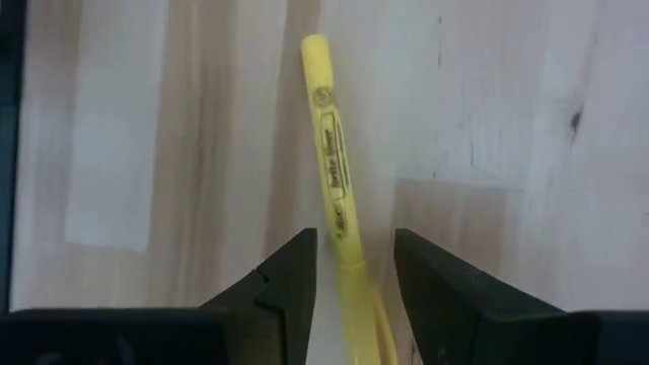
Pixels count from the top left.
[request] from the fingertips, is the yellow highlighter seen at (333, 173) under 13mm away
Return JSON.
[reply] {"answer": false}
